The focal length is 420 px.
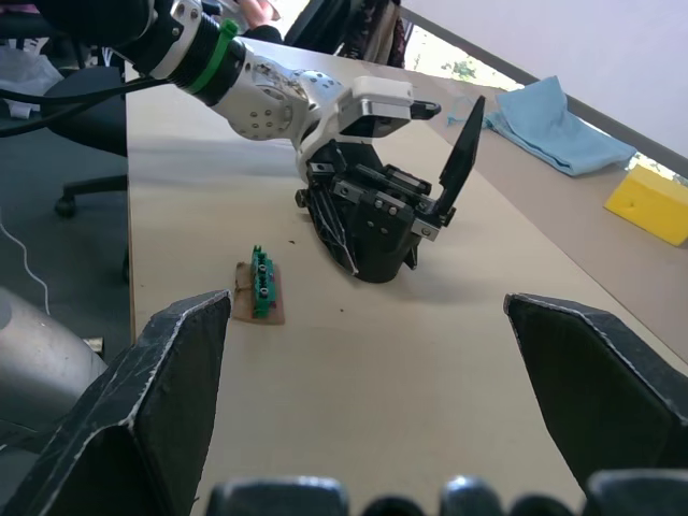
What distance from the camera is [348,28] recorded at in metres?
1.01

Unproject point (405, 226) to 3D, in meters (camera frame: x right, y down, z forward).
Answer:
(0.038, -0.018, 0.257)

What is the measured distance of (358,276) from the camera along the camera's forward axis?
29.2 cm

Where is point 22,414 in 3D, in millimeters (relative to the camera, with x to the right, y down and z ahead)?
(-269, 132, 347)

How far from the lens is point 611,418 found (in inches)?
2.68

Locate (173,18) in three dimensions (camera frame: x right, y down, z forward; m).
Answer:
(-0.109, -0.152, 0.266)

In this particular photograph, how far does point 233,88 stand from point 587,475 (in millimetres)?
312

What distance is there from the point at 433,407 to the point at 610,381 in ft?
0.55

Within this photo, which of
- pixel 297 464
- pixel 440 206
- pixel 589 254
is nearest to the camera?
pixel 297 464

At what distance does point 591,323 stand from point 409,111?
0.733ft

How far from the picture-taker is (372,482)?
18.4 cm

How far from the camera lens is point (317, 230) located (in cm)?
30.8

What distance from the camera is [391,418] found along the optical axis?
0.697ft

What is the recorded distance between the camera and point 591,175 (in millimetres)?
607

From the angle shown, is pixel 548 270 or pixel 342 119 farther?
pixel 548 270

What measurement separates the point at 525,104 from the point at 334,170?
521 mm

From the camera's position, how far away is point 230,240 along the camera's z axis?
28.8 cm

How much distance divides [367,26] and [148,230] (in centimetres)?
92.7

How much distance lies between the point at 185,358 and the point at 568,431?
0.237 feet

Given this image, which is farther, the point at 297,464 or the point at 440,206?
the point at 440,206

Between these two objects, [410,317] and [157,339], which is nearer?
[157,339]

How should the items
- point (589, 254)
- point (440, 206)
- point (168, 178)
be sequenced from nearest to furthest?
point (440, 206) → point (168, 178) → point (589, 254)

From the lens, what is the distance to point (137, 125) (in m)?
0.37
